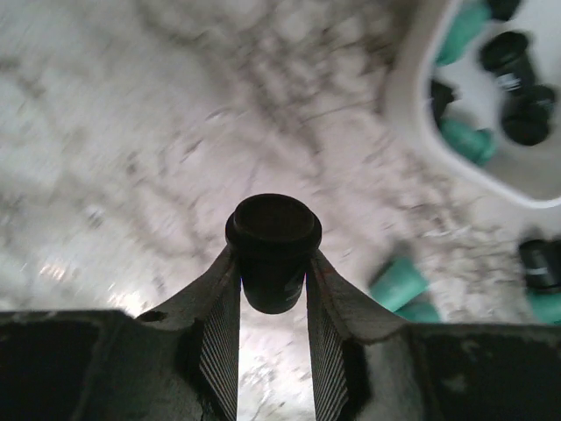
Tell me the distance from the camera to pixel (169, 302). Report lengths in centimetres. Digits only.
=> 8.7
Does pixel (533, 169) or pixel (103, 141) sit farther from the camera?
=> pixel (533, 169)
Pixel (522, 255) or pixel (520, 344): which one is nearer the camera?
=> pixel (520, 344)
How far away does pixel (294, 173) sit from the point where this was shot in centimetres? Digits only.
=> 26.0
depth from camera for pixel (339, 68)
Report lengths in centimetres. Digits only.
=> 25.5
How long would a straight line from pixel (533, 169) to pixel (339, 68) be in centimetres? Digits only.
=> 18.0
